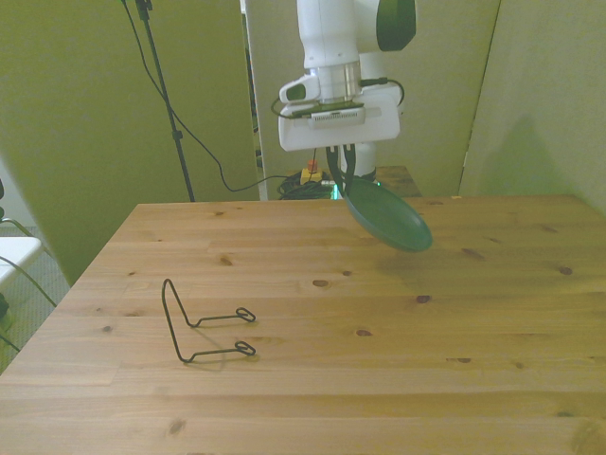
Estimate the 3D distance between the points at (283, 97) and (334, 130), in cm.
9.8
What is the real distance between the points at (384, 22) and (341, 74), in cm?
11.3
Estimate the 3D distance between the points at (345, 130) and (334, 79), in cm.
8.7
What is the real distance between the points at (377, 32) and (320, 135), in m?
0.179
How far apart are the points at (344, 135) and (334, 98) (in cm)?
6.9
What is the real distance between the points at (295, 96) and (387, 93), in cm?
14.3
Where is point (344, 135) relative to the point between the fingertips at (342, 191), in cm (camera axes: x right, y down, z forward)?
-0.4, -8.8, -6.6
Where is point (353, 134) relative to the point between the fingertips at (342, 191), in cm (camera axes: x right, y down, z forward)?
1.2, -8.9, -6.8
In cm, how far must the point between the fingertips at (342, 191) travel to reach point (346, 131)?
11.6
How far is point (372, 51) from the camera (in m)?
0.622
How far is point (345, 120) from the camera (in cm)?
60.2
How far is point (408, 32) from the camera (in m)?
0.583
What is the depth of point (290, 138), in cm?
62.3
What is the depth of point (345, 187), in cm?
66.3
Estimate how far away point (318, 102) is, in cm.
59.4
